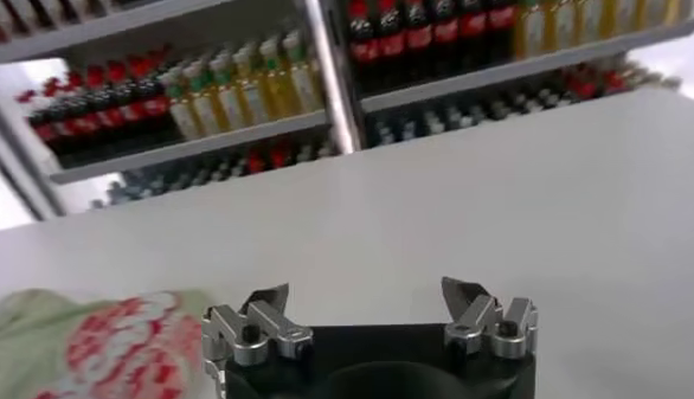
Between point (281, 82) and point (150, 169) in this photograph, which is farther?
point (150, 169)

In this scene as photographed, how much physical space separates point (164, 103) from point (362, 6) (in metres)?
0.62

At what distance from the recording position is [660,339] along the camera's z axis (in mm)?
231

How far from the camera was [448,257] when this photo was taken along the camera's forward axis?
340 millimetres

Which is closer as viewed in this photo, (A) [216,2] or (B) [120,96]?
(A) [216,2]

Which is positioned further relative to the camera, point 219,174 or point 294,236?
point 219,174

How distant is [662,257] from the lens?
0.923 ft

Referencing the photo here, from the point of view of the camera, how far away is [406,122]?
126.6 cm

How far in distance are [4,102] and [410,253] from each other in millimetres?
2220

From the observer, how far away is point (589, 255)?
0.30m

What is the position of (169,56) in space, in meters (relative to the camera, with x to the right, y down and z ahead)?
(-0.590, -0.478, 1.308)

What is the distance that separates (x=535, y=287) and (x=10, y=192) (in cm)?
256.4

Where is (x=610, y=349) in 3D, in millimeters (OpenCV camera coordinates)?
(163, 93, 233)

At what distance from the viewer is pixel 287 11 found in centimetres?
129.0

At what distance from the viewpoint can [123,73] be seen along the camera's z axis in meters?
1.11

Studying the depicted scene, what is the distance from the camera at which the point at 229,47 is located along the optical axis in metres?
1.27

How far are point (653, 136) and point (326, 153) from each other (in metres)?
0.89

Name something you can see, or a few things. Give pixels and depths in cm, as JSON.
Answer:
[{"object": "shirt", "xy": [104, 352], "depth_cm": 33.1}]
